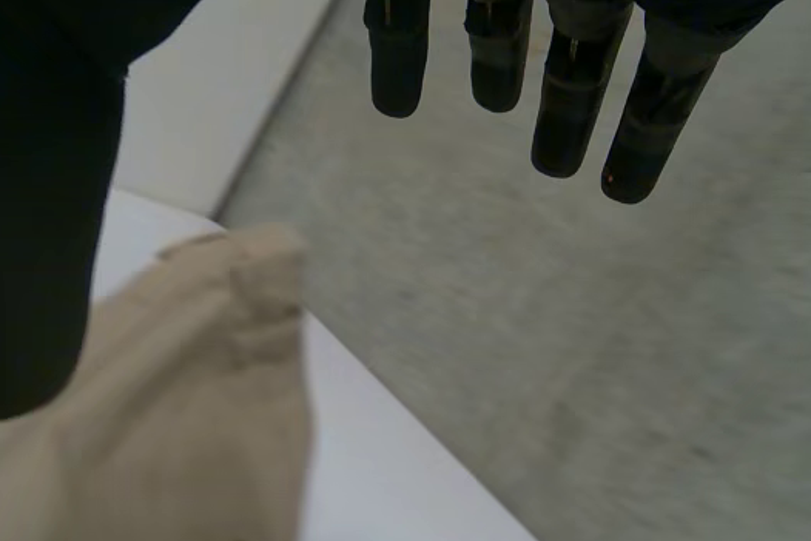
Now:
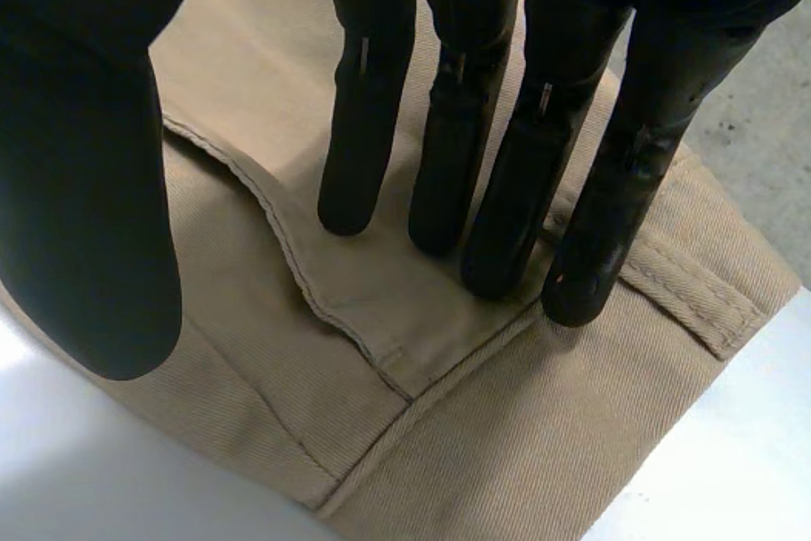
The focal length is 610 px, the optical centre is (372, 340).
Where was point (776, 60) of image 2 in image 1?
[752, 529]
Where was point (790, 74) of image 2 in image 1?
out of view
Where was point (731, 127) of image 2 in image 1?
out of view
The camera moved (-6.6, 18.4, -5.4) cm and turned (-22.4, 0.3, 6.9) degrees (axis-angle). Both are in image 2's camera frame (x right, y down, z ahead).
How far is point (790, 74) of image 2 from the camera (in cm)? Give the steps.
Same point in image 1: out of view, so can't triangulate
Depth by eye: about 57.0 cm
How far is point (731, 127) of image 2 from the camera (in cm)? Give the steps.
Same point in image 1: out of view, so can't triangulate
Depth by eye: about 60.9 cm
